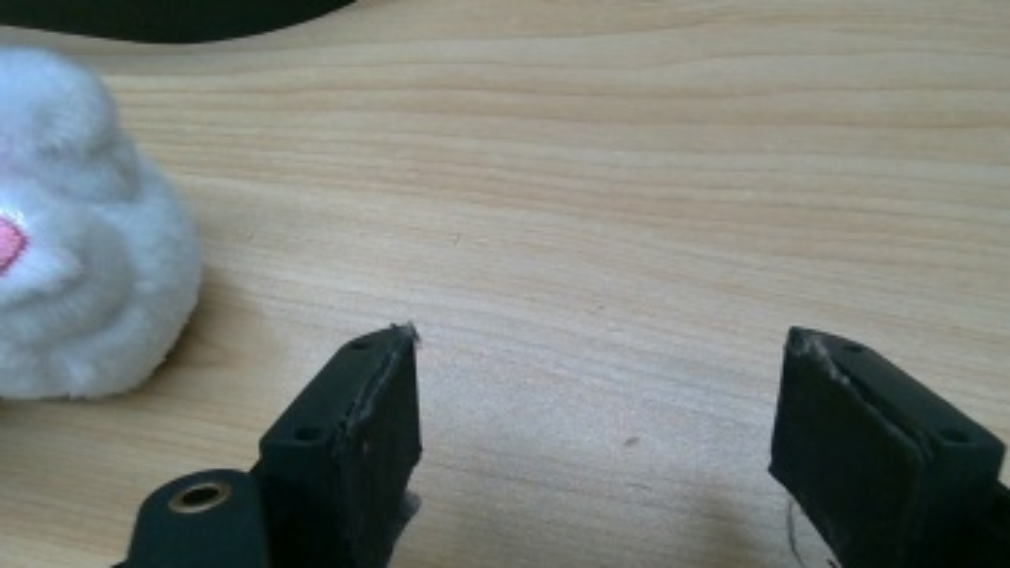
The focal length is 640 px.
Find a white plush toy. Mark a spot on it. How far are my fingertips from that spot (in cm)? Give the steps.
Where the fingertips would meet: at (596, 386), depth ≈ 11.2 cm
White plush toy: at (65, 251), depth ≈ 9.5 cm
Forward = object depth - fingertip depth = 9.5 - 11.2 = -1.7 cm
Right of the fingertips ≈ -8.2 cm
Down from the fingertips ≈ -2.1 cm
Straight-line distance = √(forward² + right² + down²) = √((-1.7)² + (-8.2)² + (-2.1)²) = 8.6 cm
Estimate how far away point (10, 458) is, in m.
0.12
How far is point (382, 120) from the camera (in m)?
0.17
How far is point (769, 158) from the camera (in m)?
0.16
